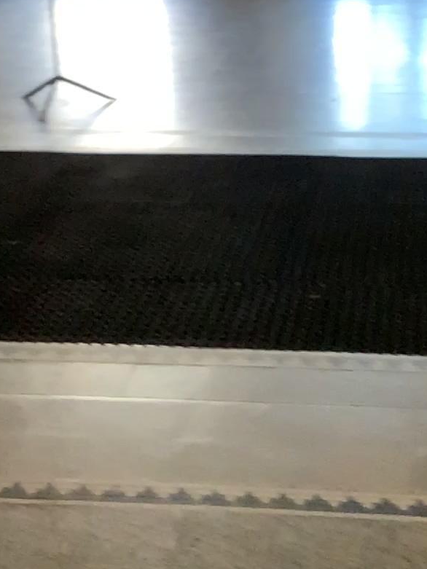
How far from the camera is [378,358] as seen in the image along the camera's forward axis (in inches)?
132

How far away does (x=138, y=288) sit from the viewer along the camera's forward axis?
3.89 m

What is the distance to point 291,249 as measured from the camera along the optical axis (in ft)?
13.6

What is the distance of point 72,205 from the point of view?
4615mm

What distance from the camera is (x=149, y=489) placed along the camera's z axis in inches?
111

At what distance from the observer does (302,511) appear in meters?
2.70

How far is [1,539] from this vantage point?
268 cm

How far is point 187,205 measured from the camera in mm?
4568
